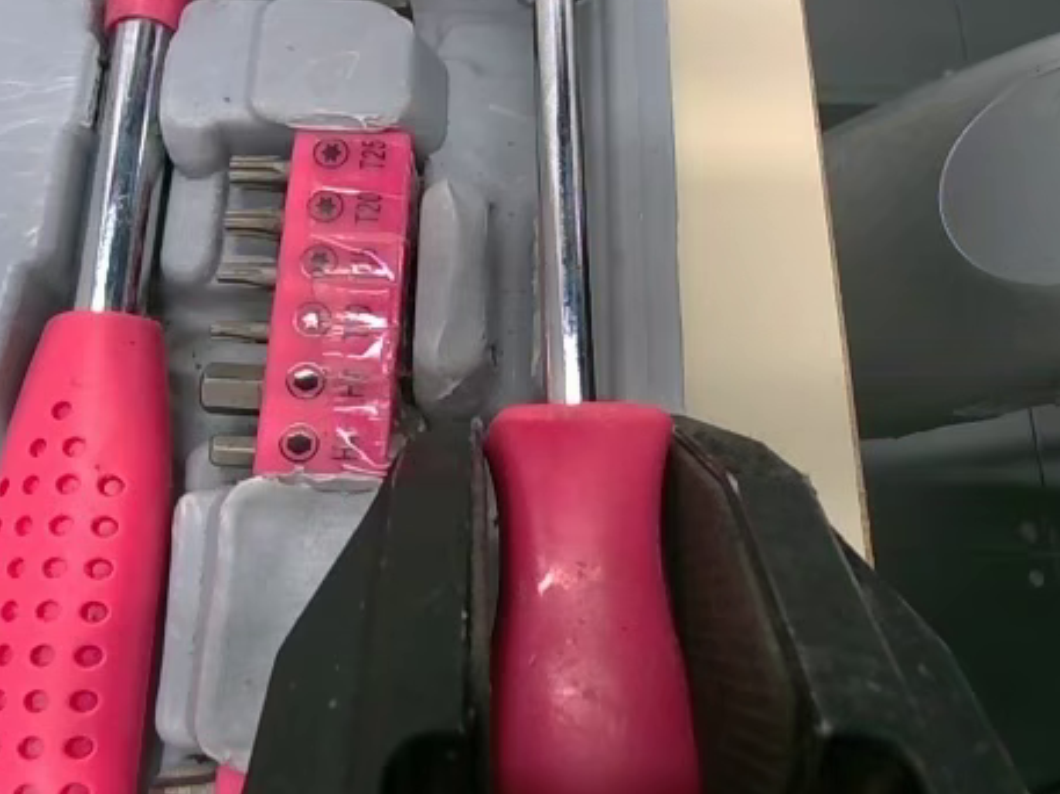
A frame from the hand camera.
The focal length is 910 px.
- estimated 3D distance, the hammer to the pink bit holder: 3 cm
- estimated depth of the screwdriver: 11 cm
